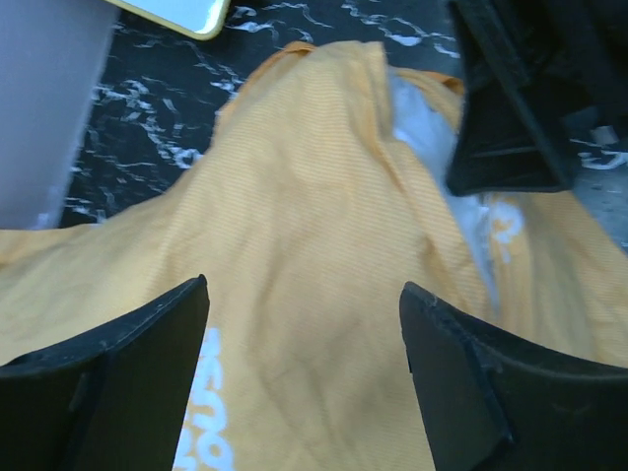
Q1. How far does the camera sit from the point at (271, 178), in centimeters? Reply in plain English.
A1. From where the picture was taken, the point at (271, 178) is about 21.4cm away.

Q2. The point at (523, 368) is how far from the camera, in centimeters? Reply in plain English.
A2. The point at (523, 368) lies at roughly 6.6cm from the camera.

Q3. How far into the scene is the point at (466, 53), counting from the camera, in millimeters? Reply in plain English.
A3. The range from the camera to the point at (466, 53) is 166mm.

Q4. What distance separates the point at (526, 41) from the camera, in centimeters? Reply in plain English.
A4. The range from the camera to the point at (526, 41) is 15.2cm.

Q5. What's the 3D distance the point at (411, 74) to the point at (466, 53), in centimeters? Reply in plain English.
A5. Going straight from the point at (411, 74) to the point at (466, 53) covers 11.3cm.

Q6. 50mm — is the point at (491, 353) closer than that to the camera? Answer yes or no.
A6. no

